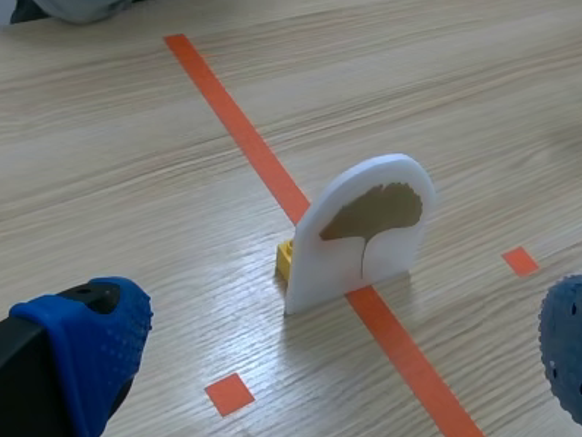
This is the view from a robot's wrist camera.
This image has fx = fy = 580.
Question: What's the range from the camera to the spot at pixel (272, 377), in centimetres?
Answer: 31.1 centimetres.

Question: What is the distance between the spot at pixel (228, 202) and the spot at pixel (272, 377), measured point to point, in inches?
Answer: 5.3 inches.

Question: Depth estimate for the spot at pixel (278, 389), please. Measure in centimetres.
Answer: 30.6 centimetres.

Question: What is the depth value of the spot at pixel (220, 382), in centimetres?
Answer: 30.6 centimetres.

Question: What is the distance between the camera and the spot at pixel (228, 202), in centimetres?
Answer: 39.6 centimetres.

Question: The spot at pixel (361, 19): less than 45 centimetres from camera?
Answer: No.

